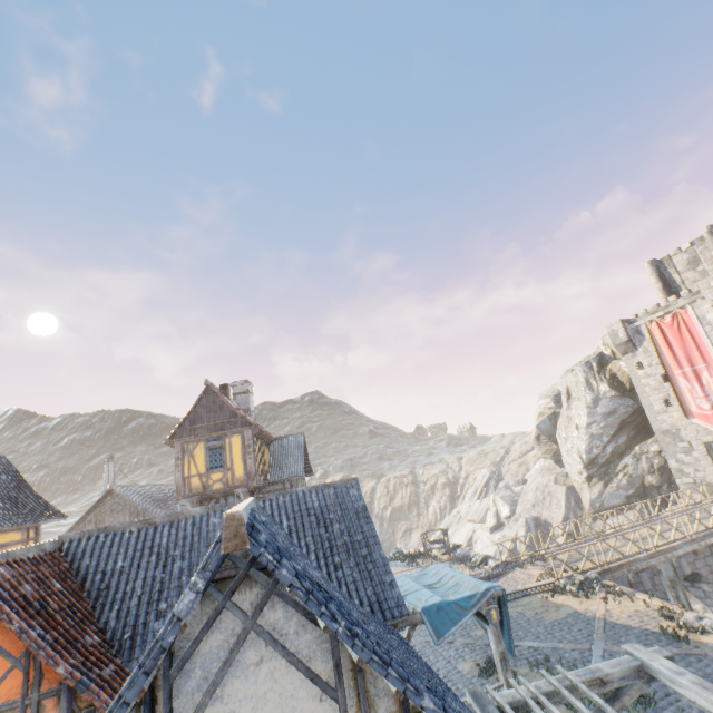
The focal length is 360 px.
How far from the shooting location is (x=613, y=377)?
112 ft

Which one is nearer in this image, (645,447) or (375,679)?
(375,679)

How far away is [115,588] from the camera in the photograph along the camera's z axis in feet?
26.3

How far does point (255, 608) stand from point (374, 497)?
249 feet

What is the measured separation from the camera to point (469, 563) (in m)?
21.7

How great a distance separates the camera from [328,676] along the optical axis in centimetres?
368

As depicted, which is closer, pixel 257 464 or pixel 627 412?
pixel 257 464

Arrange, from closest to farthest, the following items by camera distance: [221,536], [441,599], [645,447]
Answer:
[221,536], [441,599], [645,447]

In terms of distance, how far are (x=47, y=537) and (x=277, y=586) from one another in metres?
85.4

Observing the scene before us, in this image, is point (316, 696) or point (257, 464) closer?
point (316, 696)

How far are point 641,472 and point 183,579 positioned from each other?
3720 centimetres

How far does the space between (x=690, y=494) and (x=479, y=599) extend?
94.3ft

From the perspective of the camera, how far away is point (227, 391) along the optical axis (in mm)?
22094

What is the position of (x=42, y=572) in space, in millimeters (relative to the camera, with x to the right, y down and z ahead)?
(-6543, 4497, 7438)

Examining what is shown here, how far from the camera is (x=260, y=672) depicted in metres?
3.56

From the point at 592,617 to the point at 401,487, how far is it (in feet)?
206

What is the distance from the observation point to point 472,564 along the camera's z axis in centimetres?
2091

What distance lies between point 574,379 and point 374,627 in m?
39.8

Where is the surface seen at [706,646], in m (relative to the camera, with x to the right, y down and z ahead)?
(10.25, 8.49, 10.43)

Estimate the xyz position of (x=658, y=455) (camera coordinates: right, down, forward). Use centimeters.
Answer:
(2561, 835, 3019)

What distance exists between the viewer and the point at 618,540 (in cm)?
2080

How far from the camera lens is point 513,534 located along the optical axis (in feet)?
137

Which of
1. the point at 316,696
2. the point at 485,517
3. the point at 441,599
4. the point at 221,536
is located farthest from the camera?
the point at 485,517
